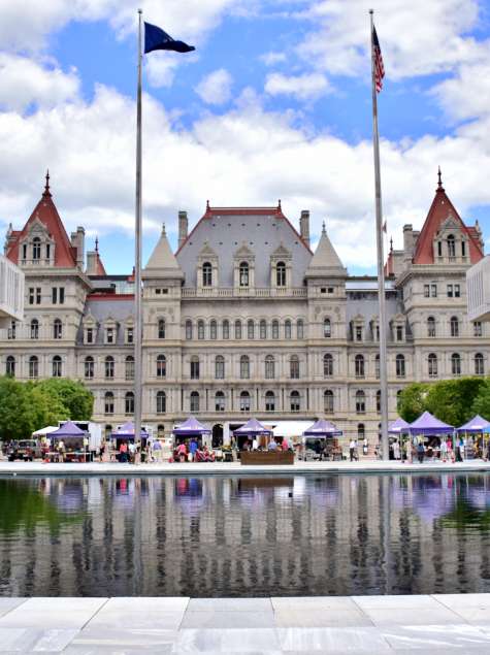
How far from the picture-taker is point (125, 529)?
19047 millimetres

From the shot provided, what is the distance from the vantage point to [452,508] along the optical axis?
935 inches

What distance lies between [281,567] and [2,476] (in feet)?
103

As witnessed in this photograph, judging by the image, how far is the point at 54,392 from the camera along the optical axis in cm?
7806

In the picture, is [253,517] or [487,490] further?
[487,490]

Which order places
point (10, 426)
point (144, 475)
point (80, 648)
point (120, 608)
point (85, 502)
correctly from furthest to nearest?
point (10, 426)
point (144, 475)
point (85, 502)
point (120, 608)
point (80, 648)

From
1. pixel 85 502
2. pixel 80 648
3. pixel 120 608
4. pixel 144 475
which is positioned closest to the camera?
pixel 80 648

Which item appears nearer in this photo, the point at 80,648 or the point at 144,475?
the point at 80,648

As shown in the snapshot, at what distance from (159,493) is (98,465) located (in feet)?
61.1

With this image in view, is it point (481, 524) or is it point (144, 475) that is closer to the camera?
point (481, 524)

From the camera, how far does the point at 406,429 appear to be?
53.4m

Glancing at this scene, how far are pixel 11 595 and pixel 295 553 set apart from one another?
18.0 feet

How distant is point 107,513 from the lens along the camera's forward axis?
75.3 ft

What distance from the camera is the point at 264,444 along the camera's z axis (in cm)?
6819

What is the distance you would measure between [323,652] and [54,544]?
9.27 meters

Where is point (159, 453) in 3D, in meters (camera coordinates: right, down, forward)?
(-6.44, 9.47, 65.25)

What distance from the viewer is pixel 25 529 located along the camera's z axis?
19219 mm

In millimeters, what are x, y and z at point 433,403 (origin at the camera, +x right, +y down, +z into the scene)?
(15632, 6321, 71812)

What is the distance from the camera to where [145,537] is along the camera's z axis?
17.6 m

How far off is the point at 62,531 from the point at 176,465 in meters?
29.3

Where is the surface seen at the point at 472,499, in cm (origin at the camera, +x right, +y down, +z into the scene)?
(695, 525, 2644)

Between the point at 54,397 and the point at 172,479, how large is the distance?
130 feet

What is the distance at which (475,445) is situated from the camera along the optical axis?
6350 centimetres
